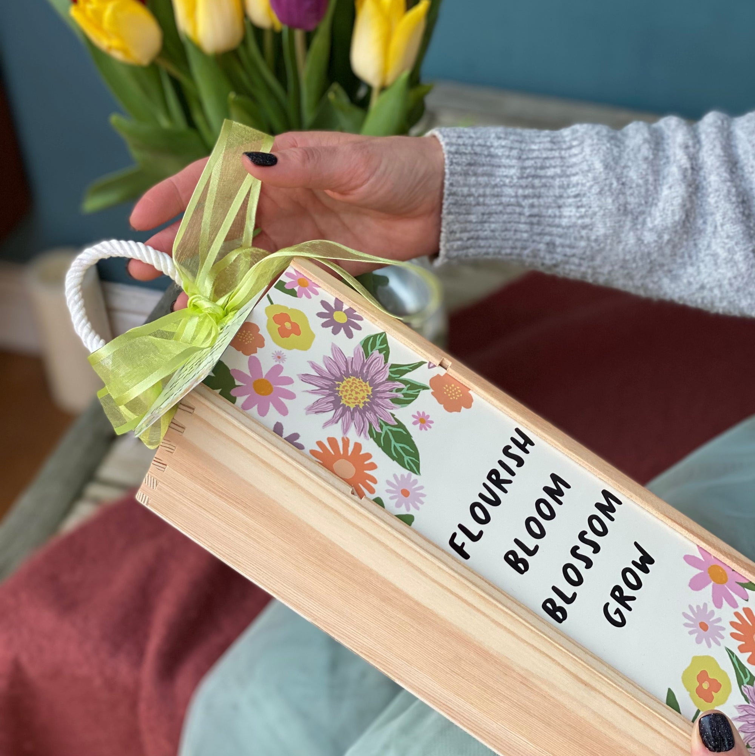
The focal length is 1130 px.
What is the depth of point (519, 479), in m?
0.68
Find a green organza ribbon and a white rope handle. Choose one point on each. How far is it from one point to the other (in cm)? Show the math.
Green organza ribbon: at (207, 287), depth: about 68.1 cm
White rope handle: at (90, 262), depth: about 67.0 cm
Gap across the image: about 6.9 cm
Depth gap = 68.1 - 67.0 = 1.1 cm
Distance = sqrt(gap across the image^2 + depth gap^2) = sqrt(6.9^2 + 1.1^2) = 7.0 cm
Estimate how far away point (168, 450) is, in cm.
66.1
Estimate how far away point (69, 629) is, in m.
0.91
